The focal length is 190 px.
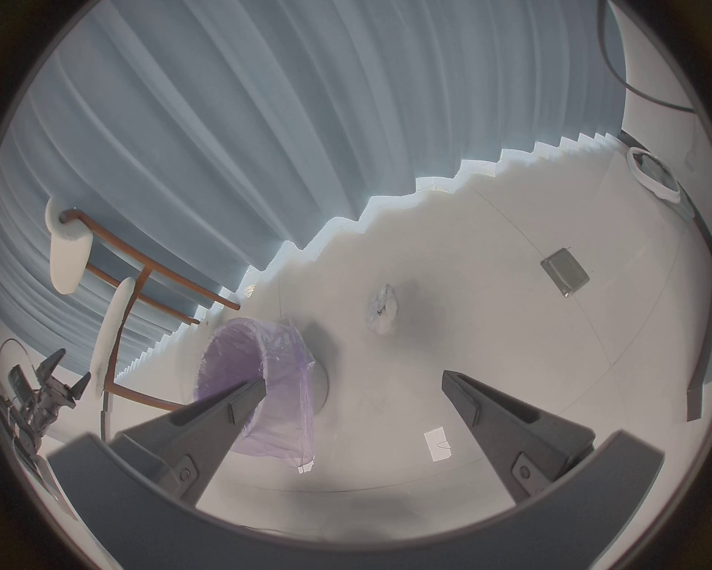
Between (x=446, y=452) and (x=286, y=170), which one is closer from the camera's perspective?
(x=446, y=452)

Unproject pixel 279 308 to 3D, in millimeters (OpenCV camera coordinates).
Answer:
(-262, 83, 635)

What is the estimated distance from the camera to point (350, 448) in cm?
35.0

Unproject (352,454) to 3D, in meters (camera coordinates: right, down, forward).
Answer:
(-0.006, 0.378, 0.341)

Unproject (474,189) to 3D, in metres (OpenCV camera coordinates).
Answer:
(0.393, -0.313, 0.525)

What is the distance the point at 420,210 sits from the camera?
0.596 meters

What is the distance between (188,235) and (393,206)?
74.0 centimetres

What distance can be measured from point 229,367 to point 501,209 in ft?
2.693

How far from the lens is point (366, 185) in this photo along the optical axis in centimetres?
63.8

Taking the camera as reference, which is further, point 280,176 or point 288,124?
point 280,176

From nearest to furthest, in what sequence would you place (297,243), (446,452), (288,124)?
(446,452) < (288,124) < (297,243)

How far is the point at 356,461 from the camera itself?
330 millimetres

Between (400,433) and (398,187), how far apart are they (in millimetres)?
701

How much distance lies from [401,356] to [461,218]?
0.430m

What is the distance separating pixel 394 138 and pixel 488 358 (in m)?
0.587

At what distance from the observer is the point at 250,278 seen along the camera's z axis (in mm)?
745

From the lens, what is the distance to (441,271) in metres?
0.476

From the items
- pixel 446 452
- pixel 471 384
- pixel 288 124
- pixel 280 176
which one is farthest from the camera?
pixel 280 176

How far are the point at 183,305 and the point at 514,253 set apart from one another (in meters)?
1.290

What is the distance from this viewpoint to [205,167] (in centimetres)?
41.3

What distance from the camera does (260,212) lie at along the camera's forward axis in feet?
1.957

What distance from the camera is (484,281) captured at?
40.2cm

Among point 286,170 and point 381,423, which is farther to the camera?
point 286,170
